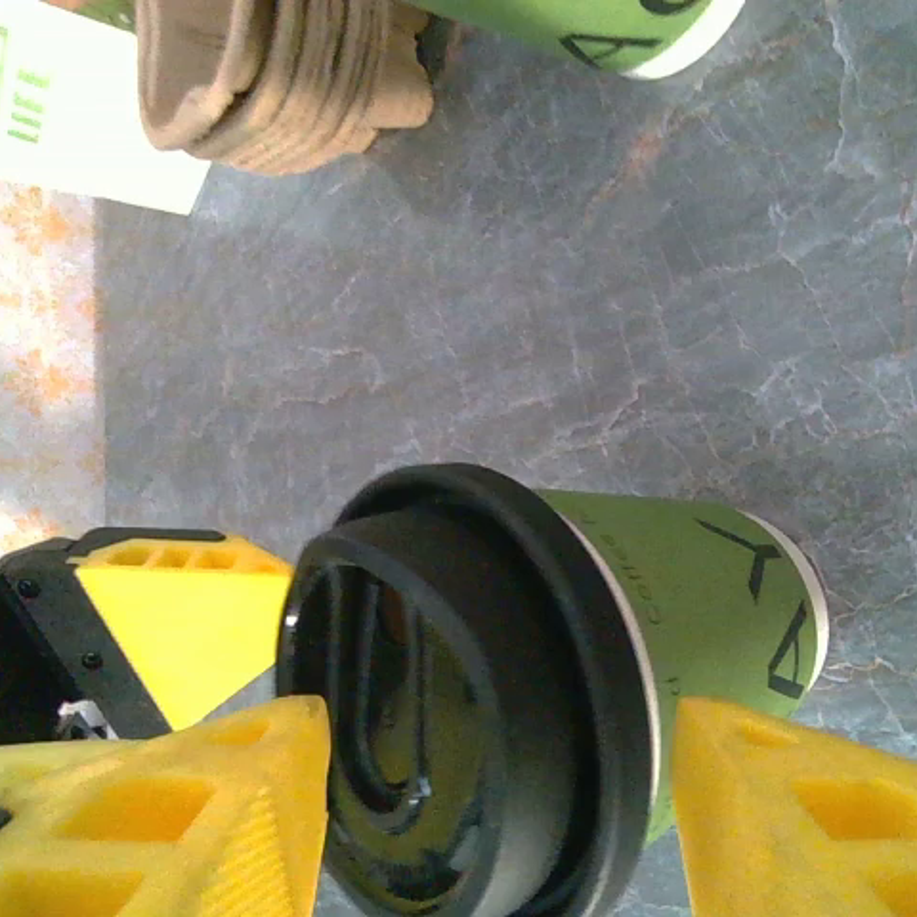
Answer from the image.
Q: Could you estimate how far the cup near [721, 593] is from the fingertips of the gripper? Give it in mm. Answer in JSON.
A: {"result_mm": 67}
